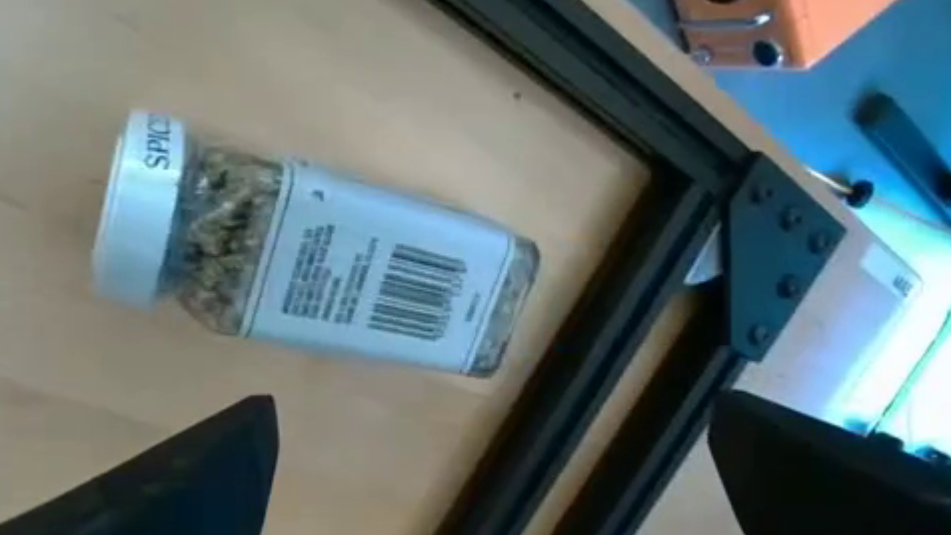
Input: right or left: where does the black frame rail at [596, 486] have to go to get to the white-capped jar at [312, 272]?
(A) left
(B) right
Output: (A)
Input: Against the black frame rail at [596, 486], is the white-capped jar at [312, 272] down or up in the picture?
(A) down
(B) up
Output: (B)
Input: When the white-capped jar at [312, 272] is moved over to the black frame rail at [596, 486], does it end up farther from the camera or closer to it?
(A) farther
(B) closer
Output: (A)
